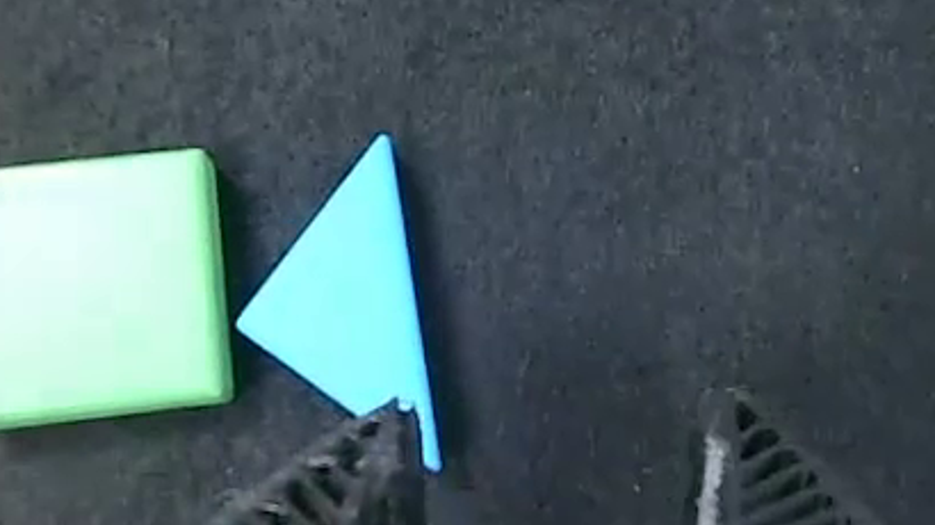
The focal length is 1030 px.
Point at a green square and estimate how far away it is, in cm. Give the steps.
Position in the image: (87, 293)
Edges: (73, 161), (96, 416)
Apparent size = sqrt((96 - 73)**2 + (416 - 161)**2) = 256 px
True size ~ 3.7 cm
Distance from the camera = focal length * true size / apparent size = 1030 * 3.7 / 256 = 14.9 cm
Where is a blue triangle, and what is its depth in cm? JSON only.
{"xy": [336, 313], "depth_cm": 14.9}
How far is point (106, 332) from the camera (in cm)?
14.6
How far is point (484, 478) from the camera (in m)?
0.154
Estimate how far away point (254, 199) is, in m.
0.159
